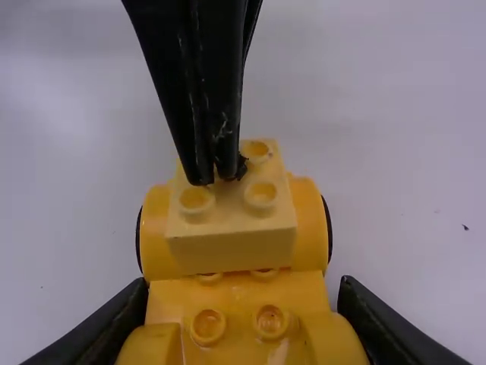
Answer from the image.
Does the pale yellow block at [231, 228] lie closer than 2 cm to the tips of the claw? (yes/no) No
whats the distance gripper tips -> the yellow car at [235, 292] The gap is 1.1 cm.
